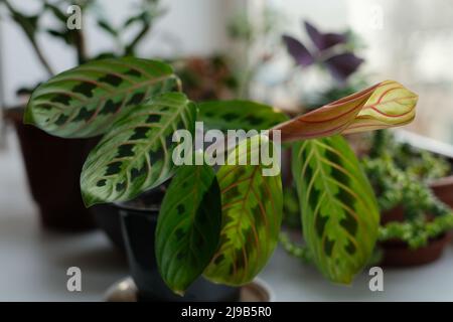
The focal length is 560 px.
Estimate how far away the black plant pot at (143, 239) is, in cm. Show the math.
Edges: (149, 193), (236, 301)
Real span: about 13.8 cm
Span in the image = sqrt((236 - 149)^2 + (301 - 193)^2) = 139 px
Depth = focal length * real span / span in the image = 560 * 13.8 / 139 = 55.6 cm
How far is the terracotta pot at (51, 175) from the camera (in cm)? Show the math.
Edges: (23, 105), (65, 231)
Real span: about 20.3 cm
Span in the image = sqrt((65 - 23)^2 + (231 - 105)^2) = 133 px
Depth = focal length * real span / span in the image = 560 * 20.3 / 133 = 85.5 cm
